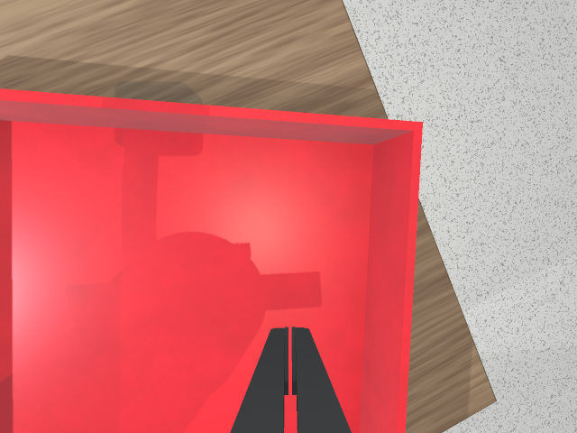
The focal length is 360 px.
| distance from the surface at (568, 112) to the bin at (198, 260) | 167.0 cm. |
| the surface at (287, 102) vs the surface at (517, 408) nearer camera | The surface at (287, 102). |
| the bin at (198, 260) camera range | 24.5 cm. |
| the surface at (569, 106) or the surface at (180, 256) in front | The surface at (180, 256). |
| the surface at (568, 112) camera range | 137.9 cm. |
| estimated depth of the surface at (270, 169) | 24.9 cm. |
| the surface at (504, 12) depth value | 130.9 cm. |
